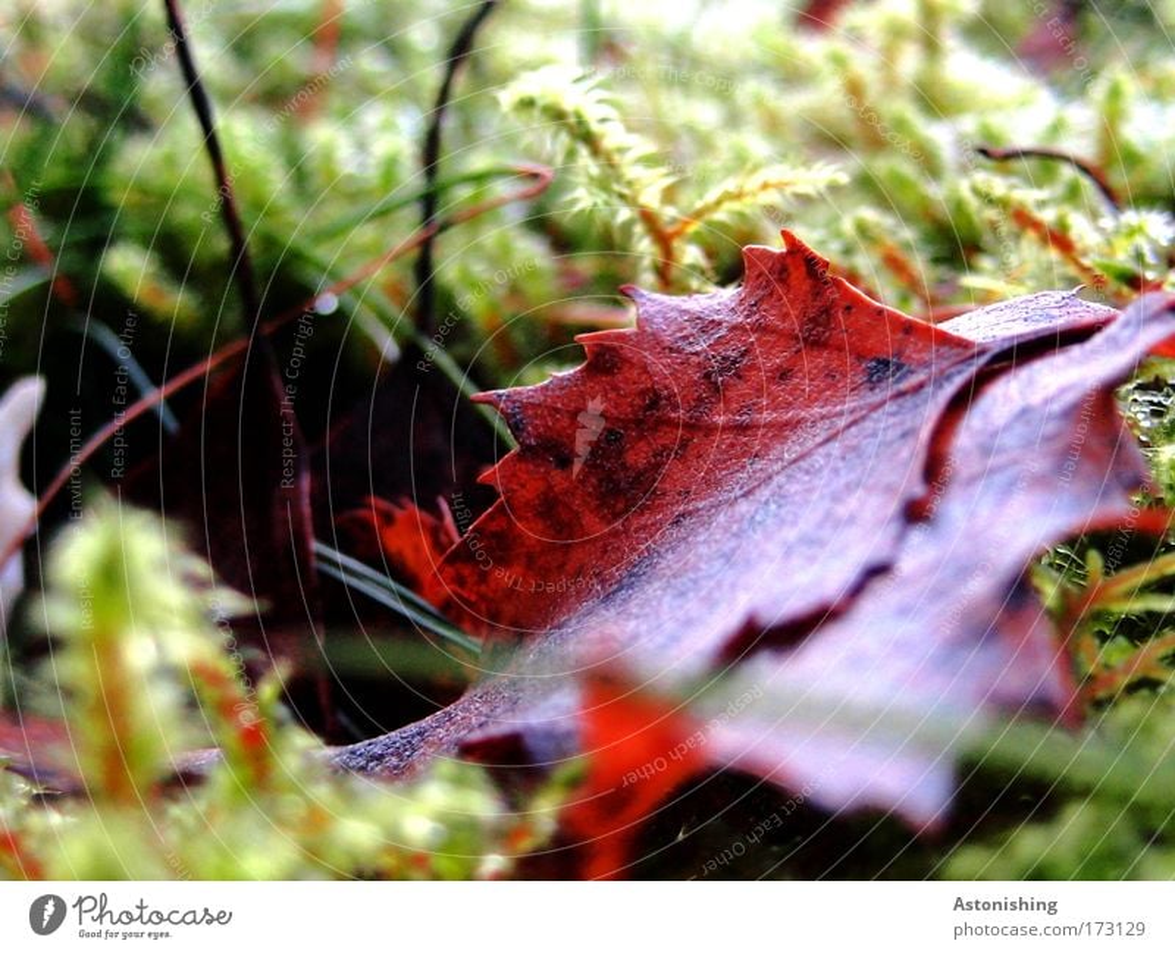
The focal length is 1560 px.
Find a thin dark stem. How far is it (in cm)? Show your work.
Position in the image: (1055, 157)
Opposite edges: (977, 146), (1116, 193)
Apparent size = √((1116 - 977)² + (193 - 146)²) = 147 px
Physical size ≈ 1.4 cm
Distance = focal length · physical size / apparent size = 1560 · 1.4 / 147 = 14.9 cm
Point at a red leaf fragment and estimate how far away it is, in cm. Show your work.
Position in the image: (792, 523)
Opposite edges: (340, 758), (1168, 335)
Apparent size = √((1168 - 340)² + (758 - 335)²) = 930 px
Physical size ≈ 6.0 cm
Distance = focal length · physical size / apparent size = 1560 · 6.0 / 930 = 10.1 cm
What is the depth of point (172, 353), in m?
0.151
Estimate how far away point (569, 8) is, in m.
0.186
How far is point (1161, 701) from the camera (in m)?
0.106
